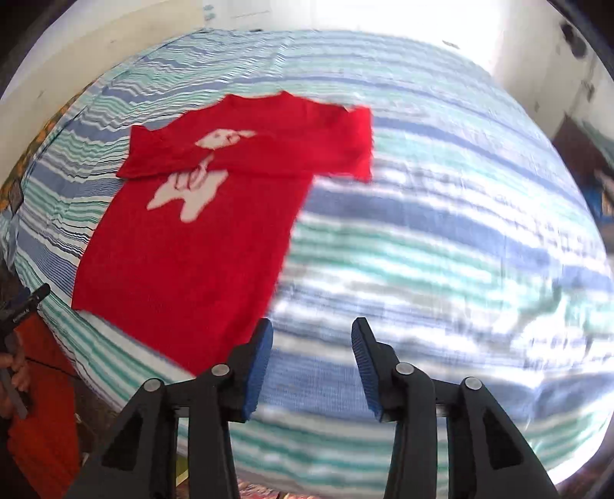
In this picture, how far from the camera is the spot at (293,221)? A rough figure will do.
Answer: 253 millimetres
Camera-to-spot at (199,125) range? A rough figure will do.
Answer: 378 millimetres
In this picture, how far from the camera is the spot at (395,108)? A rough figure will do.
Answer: 356 millimetres
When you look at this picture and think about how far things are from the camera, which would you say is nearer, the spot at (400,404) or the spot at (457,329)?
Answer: the spot at (400,404)
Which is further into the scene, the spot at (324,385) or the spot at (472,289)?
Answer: the spot at (472,289)
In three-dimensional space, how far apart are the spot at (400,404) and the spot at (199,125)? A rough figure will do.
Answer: 515 millimetres
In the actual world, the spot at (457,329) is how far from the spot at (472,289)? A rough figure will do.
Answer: 49 millimetres
